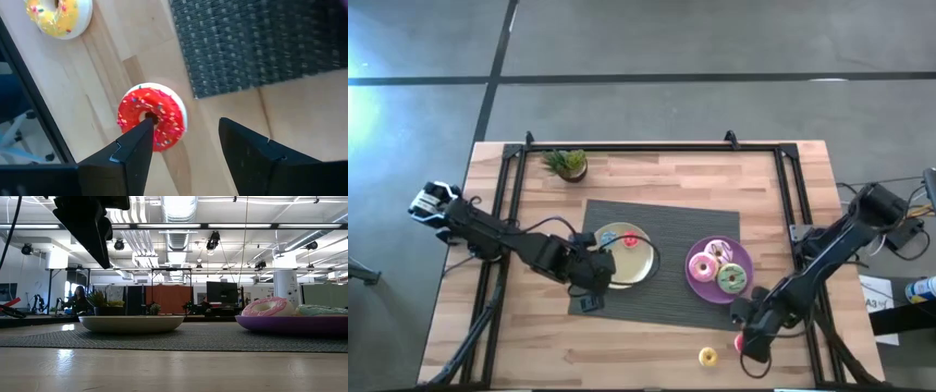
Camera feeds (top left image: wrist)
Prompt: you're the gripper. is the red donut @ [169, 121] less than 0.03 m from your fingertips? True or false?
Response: true

